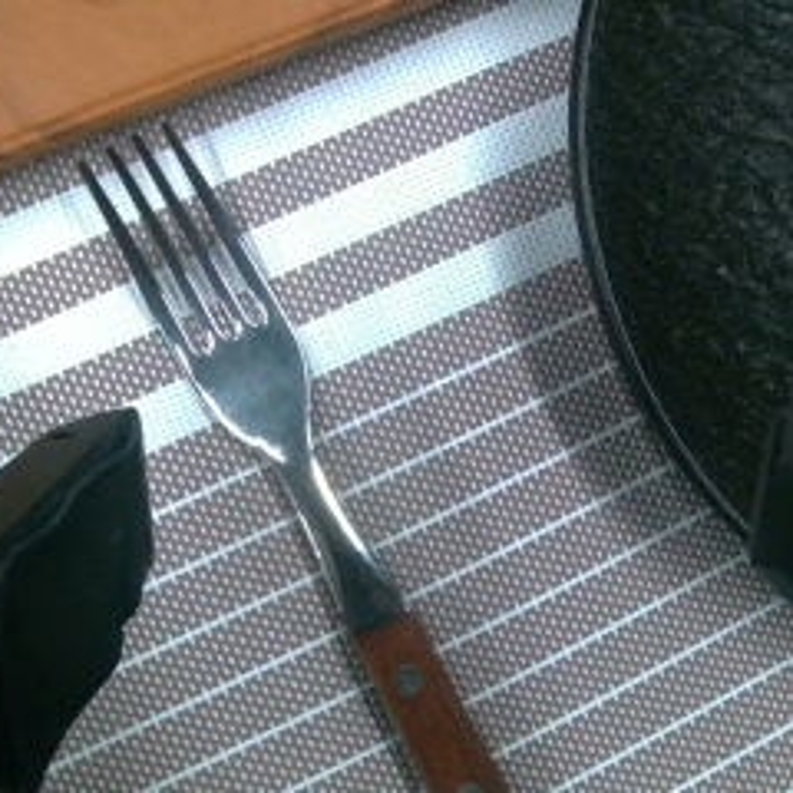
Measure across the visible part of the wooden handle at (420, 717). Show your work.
Real span ≈ 1.4 cm
Opposite edges: (397, 730), (458, 697)
Apparent span = √((458 − 397)² + (730 − 697)²) = 69 px
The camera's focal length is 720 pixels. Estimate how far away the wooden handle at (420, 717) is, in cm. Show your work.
Distance from the camera = focal length × real span / apparent span = 720 × 1.4 / 69 = 14.6 cm
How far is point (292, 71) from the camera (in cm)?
15.1
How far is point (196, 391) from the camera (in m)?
0.148
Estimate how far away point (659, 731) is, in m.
0.156
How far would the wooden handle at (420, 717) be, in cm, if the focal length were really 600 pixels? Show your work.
Distance from the camera = focal length × real span / apparent span = 600 × 1.4 / 69 = 12.2 cm
